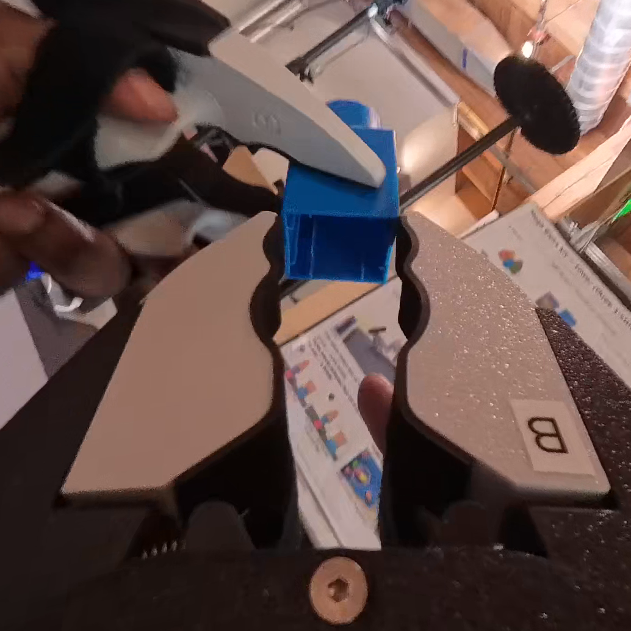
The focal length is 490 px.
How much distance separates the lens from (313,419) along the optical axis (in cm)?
54.7

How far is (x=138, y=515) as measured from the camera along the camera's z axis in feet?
0.216

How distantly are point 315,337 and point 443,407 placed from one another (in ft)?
1.647

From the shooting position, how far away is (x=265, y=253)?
0.108 meters

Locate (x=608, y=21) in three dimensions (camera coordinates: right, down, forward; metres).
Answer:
(1.335, -1.334, 1.985)

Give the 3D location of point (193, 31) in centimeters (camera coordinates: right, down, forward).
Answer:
(-3.1, -7.3, 11.9)

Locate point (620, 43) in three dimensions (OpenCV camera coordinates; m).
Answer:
(1.430, -1.273, 2.050)

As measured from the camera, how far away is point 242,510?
0.259 ft

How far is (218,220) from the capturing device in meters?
0.168

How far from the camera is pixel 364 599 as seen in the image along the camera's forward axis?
0.179ft

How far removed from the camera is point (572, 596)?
5.3cm

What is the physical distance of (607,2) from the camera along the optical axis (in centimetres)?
191.7

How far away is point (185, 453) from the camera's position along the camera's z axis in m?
0.072
